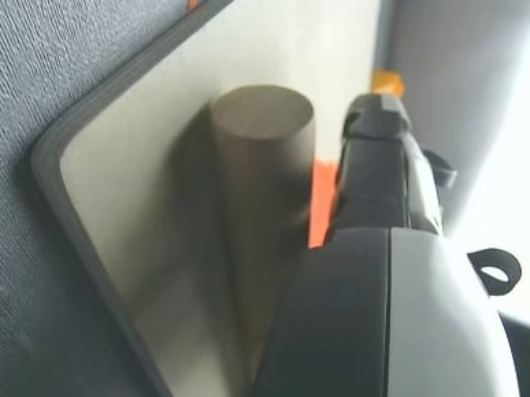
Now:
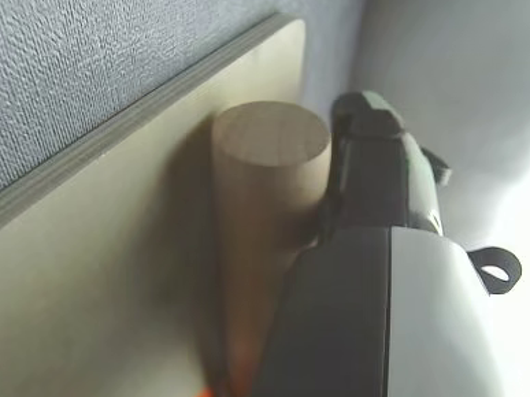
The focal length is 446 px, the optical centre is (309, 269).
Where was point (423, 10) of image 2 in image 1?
out of view
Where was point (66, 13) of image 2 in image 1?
out of view
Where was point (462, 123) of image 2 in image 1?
out of view
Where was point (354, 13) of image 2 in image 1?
out of view
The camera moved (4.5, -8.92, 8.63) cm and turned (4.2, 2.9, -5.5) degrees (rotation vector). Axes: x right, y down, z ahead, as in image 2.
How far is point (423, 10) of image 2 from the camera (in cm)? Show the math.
Match in image 1: out of view, so can't triangulate
Depth ~ 20.3 cm
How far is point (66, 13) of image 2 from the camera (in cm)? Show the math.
Match in image 1: out of view, so can't triangulate
Depth ~ 6.8 cm
